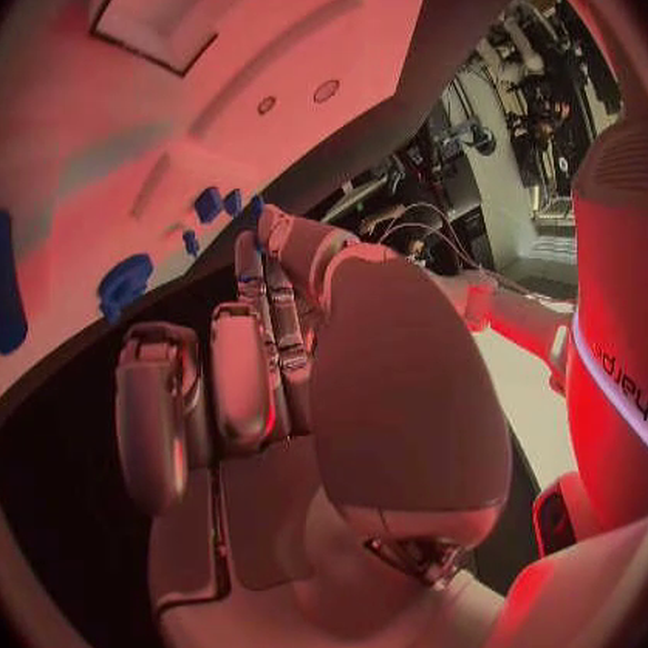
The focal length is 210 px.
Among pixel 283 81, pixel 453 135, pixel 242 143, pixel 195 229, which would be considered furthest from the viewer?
pixel 453 135

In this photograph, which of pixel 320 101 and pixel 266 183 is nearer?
pixel 320 101

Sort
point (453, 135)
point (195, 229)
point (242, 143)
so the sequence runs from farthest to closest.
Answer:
point (453, 135) → point (195, 229) → point (242, 143)

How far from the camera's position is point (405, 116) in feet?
0.914

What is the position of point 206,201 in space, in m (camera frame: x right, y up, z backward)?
(-0.097, 0.079, -0.143)

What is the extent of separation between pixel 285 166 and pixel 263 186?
0.035 m

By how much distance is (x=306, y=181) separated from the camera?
344mm

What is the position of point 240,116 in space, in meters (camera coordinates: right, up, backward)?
(-0.051, 0.100, -0.095)

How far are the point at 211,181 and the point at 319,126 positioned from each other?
0.114 metres

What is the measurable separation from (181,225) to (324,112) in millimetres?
159

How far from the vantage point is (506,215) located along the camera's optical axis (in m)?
2.040

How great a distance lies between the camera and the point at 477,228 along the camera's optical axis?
226.2cm

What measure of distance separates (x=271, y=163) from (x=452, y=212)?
1.467m

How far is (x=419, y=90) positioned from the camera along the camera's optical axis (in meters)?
0.196

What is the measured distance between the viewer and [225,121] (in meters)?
0.091

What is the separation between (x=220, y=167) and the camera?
0.132m

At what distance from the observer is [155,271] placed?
20.8 cm

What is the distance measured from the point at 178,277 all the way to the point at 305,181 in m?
0.277

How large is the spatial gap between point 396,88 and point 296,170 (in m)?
0.158

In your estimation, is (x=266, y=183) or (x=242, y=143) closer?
(x=242, y=143)

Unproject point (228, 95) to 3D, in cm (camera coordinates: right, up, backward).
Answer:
(-5.1, 9.6, -7.7)

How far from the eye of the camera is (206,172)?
0.125 meters
